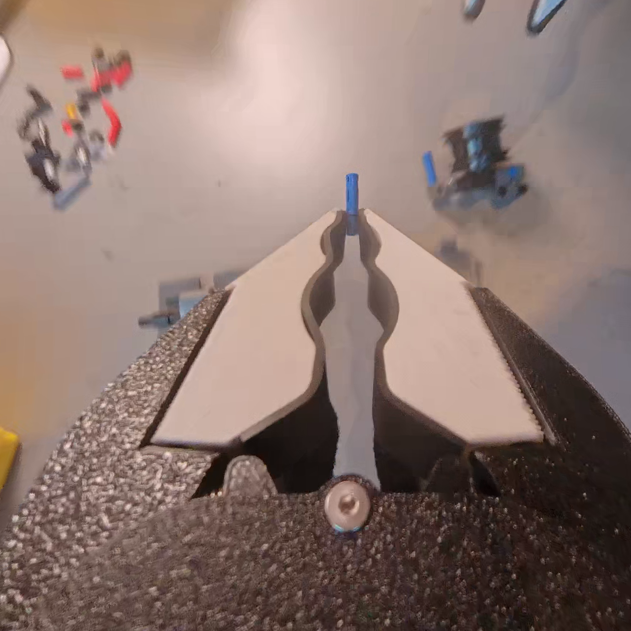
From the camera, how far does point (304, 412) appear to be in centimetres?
7.3

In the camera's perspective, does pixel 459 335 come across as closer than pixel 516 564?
No

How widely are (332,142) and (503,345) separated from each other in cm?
17.8

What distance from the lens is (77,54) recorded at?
0.29m

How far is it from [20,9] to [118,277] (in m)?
0.27

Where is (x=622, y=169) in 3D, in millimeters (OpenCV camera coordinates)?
(153, -72, 171)

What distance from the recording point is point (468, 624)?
0.152 ft

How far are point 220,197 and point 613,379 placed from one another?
0.711 ft

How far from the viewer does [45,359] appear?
0.788ft

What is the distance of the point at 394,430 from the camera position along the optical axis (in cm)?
7.6

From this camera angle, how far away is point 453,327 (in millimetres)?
84

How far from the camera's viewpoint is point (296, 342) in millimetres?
84

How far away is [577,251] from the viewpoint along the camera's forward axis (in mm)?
172

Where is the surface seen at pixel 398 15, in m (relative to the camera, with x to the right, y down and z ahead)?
(0.054, -0.193, 0.223)

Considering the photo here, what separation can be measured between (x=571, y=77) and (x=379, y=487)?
0.23m

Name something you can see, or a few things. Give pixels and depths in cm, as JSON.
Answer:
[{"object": "small blue pin", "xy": [351, 199], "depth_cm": 14.7}]
